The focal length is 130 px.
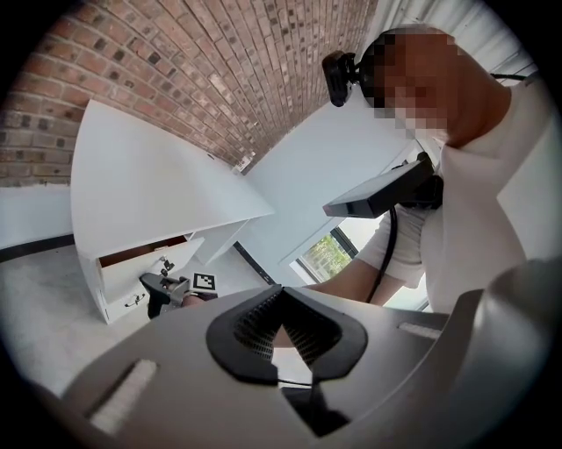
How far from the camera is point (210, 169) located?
63.5 cm

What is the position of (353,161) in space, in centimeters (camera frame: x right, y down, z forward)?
(81.3, -68.5, 132.3)

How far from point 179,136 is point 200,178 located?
1.293ft

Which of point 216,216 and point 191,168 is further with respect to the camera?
point 191,168

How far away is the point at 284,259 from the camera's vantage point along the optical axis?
5.187ft

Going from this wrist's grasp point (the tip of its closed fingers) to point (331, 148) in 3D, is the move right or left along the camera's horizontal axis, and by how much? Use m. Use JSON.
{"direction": "right", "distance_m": 0.557}

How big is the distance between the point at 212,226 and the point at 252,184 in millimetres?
1285

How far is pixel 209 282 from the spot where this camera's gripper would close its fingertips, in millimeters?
260

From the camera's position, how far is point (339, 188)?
138.5 cm

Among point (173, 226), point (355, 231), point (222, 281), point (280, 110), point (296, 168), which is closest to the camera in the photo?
point (173, 226)

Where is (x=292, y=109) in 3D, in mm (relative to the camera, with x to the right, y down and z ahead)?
(107, -1085, 1043)

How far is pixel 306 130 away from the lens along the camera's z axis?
4.456 feet

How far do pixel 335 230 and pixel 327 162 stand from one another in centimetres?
91.6

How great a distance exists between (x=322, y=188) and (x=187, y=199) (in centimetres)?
134.2

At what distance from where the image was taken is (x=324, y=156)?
1365 mm

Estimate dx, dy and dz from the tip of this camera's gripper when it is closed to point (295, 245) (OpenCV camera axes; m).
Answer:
(0.155, 0.231, 1.433)

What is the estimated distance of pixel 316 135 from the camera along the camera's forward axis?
1348mm

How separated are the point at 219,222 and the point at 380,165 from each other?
1.755 meters

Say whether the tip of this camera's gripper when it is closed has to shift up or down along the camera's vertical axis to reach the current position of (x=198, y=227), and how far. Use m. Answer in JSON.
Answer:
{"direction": "up", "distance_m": 0.040}

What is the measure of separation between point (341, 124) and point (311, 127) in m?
0.363

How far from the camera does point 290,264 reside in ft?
5.353

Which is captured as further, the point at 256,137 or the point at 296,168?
the point at 296,168

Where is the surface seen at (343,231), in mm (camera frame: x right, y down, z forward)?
(911, 134, 1838)

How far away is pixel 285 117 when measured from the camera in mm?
1103

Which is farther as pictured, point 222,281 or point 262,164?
point 262,164

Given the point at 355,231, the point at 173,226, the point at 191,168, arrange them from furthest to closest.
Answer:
the point at 355,231, the point at 191,168, the point at 173,226

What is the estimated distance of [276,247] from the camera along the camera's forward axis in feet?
5.180
